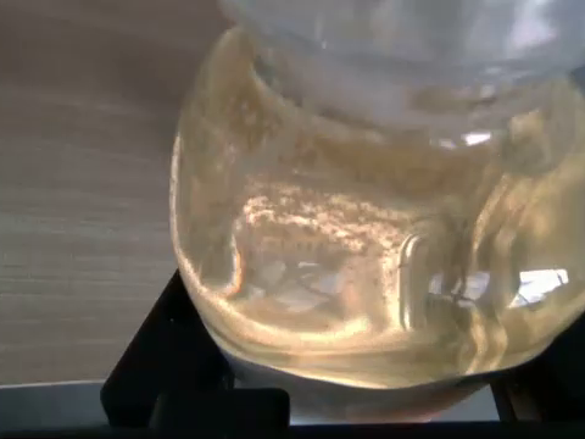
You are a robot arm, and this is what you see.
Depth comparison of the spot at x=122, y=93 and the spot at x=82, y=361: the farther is the spot at x=122, y=93.
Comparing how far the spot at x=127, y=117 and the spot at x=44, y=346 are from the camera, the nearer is the spot at x=44, y=346.
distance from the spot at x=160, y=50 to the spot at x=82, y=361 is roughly 36.2 cm
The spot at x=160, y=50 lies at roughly 49.2 cm from the camera.
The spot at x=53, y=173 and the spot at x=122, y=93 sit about 12.3 cm from each other.
